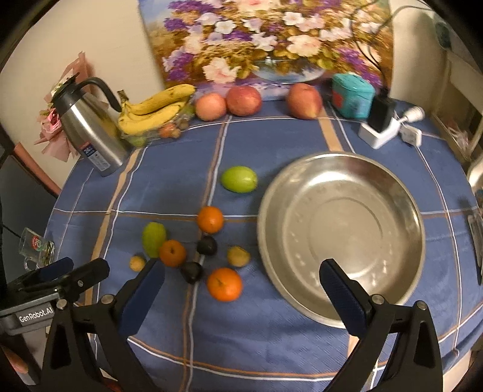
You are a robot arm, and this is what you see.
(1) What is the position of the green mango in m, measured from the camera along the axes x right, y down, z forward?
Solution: (-0.118, 0.043, 0.230)
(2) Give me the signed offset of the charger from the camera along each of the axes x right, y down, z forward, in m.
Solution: (0.248, -0.144, 0.241)
